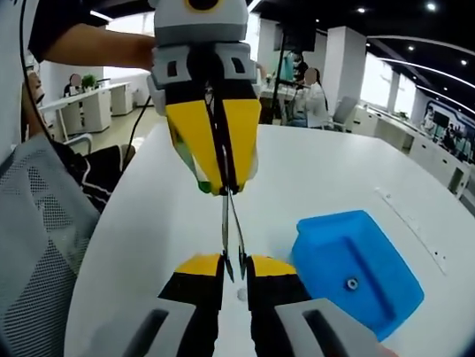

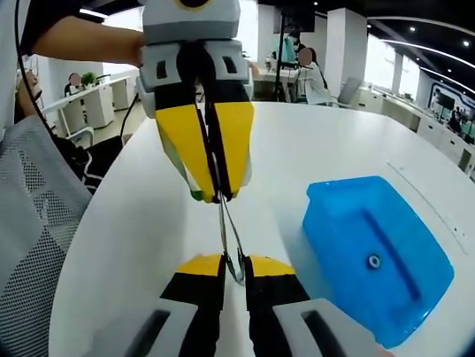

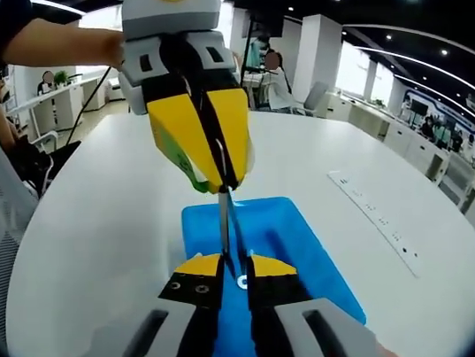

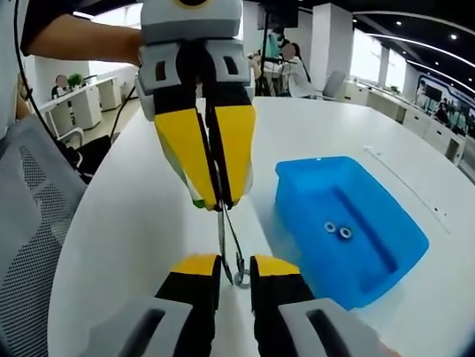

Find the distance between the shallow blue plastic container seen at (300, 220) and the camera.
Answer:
168 millimetres
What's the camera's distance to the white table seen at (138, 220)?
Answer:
193 millimetres
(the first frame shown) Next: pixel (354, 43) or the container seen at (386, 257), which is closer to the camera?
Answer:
the container seen at (386, 257)
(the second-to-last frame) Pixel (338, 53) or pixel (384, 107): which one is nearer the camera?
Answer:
pixel (338, 53)
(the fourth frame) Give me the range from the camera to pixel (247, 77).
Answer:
103 millimetres
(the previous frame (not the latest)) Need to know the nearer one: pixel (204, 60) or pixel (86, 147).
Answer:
pixel (204, 60)
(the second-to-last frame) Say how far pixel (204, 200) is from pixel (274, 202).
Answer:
108 millimetres
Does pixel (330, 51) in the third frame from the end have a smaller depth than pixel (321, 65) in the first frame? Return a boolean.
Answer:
true
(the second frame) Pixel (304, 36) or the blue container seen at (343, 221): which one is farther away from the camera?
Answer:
pixel (304, 36)
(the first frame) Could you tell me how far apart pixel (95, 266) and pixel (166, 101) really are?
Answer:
214 millimetres
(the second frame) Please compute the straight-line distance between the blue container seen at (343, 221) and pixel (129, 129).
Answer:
2860 millimetres
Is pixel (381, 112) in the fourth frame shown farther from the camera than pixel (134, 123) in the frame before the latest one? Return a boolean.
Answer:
true
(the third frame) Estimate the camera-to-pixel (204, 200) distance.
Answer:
266 millimetres
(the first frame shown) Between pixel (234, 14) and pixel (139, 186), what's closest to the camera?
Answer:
pixel (234, 14)
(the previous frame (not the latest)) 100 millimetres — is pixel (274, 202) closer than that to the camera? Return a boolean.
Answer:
false
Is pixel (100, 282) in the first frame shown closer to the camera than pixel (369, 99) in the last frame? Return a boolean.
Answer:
true
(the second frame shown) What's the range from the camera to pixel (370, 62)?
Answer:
3141 millimetres
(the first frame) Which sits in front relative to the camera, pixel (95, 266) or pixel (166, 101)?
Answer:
pixel (166, 101)
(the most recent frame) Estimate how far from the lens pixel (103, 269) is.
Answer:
135 millimetres
